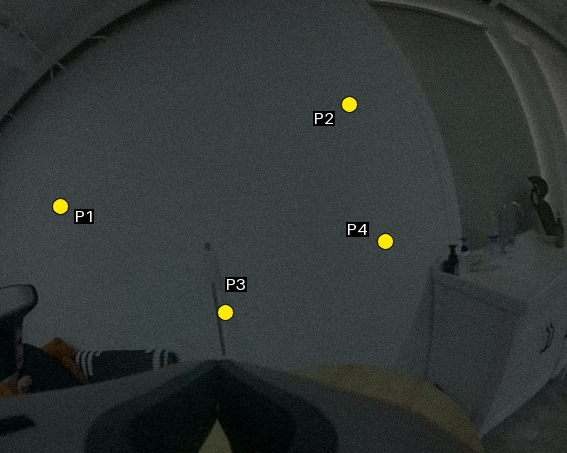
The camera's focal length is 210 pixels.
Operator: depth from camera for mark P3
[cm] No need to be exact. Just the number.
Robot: 84
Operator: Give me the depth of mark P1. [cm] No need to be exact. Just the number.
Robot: 76
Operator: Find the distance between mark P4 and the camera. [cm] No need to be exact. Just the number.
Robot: 92
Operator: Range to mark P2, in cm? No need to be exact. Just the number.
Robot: 94
